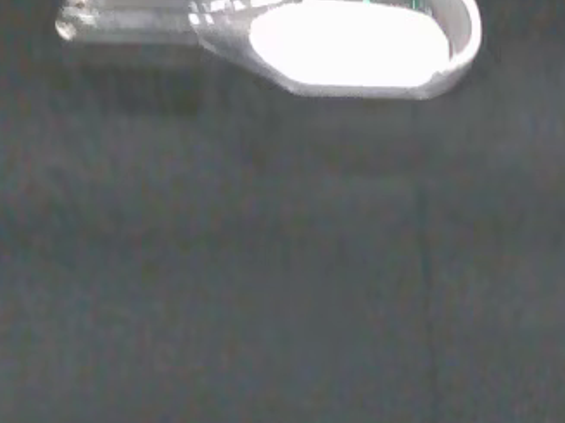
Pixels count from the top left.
Query: Find the distance between the point at (130, 292) and the point at (308, 144). I need it in inches.
Result: about 2.3 in
Query: In this picture, how far from the camera is the point at (246, 384) in inches?
Result: about 9.5 in
Query: Length of the straight line joining the point at (462, 152) and the point at (152, 387) in inches?
Result: about 3.8 in
